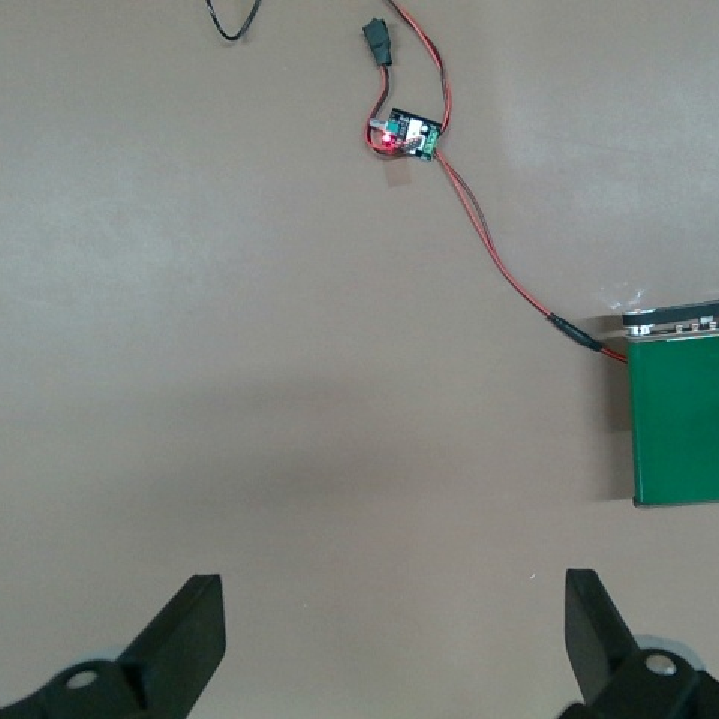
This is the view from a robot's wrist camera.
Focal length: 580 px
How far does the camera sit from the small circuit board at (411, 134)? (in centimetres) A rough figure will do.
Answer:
About 53 centimetres
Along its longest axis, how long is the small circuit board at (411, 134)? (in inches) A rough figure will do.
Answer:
About 2 inches
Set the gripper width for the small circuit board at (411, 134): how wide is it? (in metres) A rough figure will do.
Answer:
About 0.04 metres
